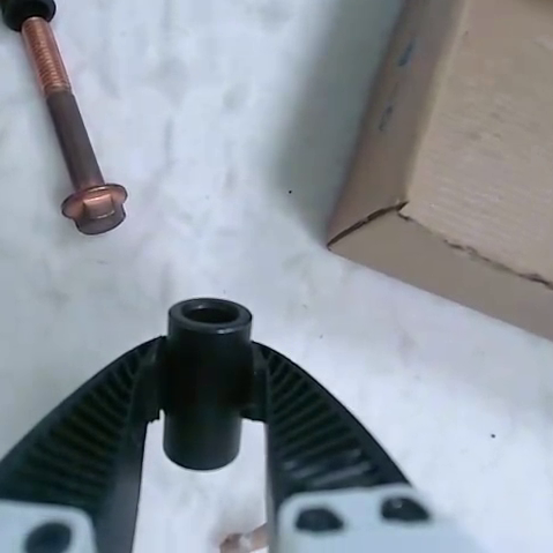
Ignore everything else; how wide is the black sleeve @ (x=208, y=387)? roughly 2.3 centimeters
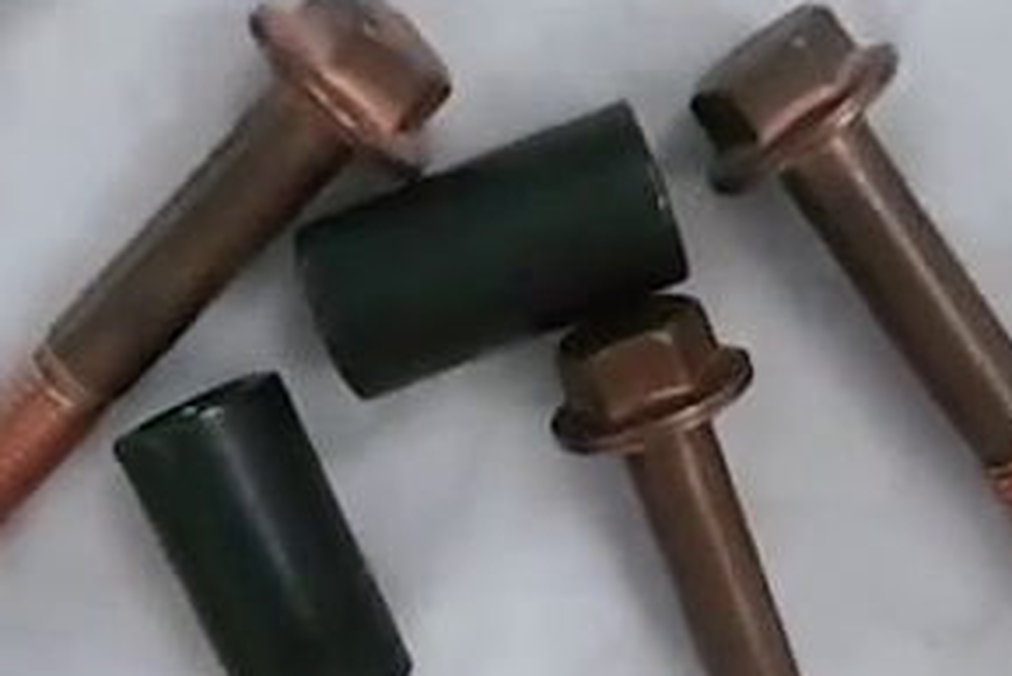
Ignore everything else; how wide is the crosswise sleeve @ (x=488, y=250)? roughly 1.8 centimeters
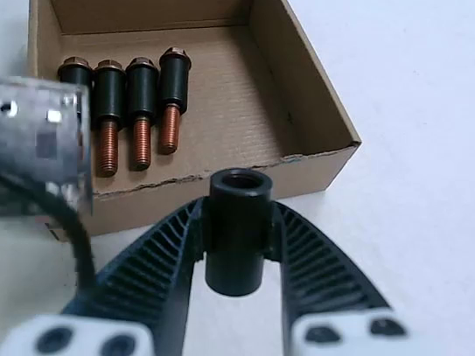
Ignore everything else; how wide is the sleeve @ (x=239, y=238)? roughly 2.5 centimeters
